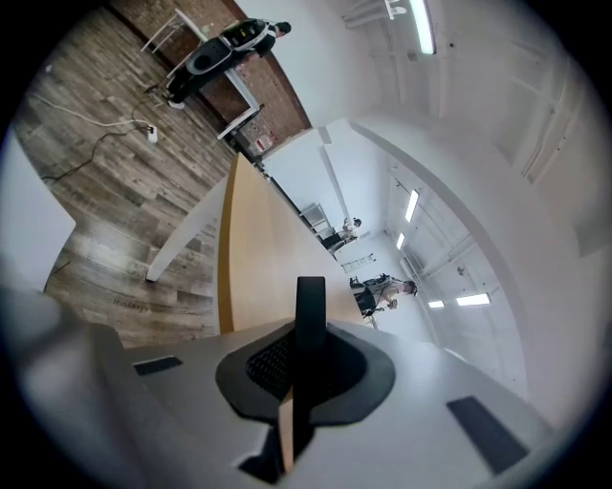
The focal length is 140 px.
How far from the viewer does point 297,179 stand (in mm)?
3707

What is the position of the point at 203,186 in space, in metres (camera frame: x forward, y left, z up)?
(1.216, 1.094, 0.599)

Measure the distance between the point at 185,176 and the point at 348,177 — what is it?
3920 mm

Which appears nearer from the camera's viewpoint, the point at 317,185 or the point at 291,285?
the point at 291,285

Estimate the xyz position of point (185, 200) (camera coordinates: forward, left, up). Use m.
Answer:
(0.961, 1.043, 0.379)

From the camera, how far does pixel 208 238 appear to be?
3.474 ft

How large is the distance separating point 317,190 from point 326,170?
0.692m

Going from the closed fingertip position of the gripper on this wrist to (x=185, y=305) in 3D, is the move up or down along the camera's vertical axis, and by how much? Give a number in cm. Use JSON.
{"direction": "down", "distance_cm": 28.5}

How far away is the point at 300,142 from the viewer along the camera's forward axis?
283.9cm

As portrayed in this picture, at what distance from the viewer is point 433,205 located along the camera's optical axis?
9.867 feet

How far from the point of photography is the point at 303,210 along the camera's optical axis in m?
4.797

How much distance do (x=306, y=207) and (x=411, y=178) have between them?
3.237m

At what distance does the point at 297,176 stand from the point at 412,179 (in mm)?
3048

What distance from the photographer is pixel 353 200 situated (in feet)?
15.650

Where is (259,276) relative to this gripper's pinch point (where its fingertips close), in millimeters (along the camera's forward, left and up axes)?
(102, 70, 6)

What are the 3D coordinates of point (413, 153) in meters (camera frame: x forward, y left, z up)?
(1.520, -1.402, 1.255)

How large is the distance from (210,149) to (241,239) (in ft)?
7.404

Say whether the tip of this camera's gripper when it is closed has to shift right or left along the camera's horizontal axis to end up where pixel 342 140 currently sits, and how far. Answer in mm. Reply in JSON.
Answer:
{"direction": "right", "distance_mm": 772}

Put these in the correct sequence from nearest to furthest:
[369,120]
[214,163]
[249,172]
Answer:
[249,172]
[214,163]
[369,120]

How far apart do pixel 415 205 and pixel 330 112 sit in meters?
2.968

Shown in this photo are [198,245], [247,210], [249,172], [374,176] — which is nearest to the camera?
[247,210]

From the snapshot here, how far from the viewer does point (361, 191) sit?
4506mm

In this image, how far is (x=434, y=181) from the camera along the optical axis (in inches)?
53.30

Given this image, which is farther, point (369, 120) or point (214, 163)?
point (369, 120)

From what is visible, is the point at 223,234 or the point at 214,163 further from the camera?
the point at 214,163

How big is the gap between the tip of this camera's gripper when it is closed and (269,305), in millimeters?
110

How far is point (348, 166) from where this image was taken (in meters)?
3.600
